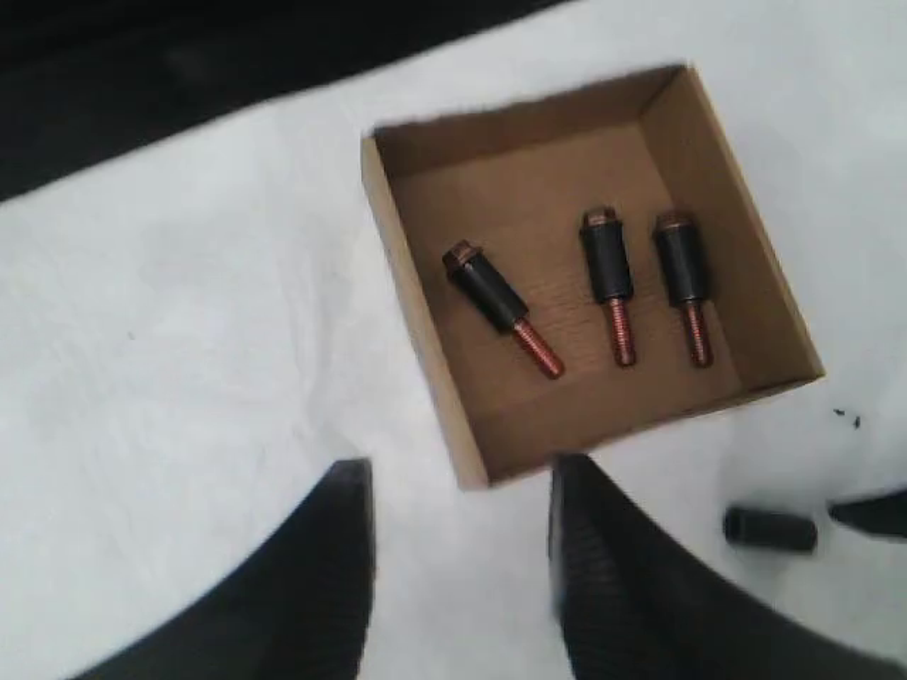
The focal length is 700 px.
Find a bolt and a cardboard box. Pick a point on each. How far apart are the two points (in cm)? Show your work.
Bolt: at (471, 269), depth ≈ 31.8 cm
Cardboard box: at (505, 180), depth ≈ 34.7 cm
Offset across the image ≈ 4.9 cm
Depth offset = 34.7 − 31.8 = 2.9 cm
Distance = √(offset across the image² + depth offset²) = √(4.9² + 2.9²) = 5.7 cm
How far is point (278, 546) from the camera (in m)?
0.09
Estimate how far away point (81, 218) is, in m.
0.32
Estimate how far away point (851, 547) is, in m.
0.33
